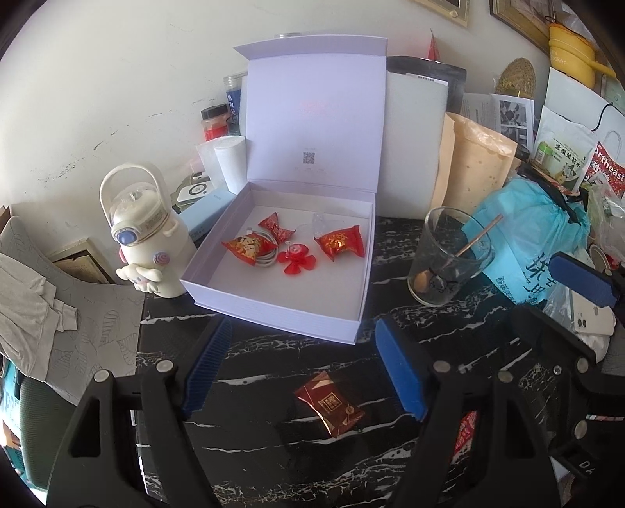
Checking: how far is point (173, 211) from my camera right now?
271 millimetres
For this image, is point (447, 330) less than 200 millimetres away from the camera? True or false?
False
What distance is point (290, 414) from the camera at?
212 millimetres
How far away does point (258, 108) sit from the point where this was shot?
339 millimetres
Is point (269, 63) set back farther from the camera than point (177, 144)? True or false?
False
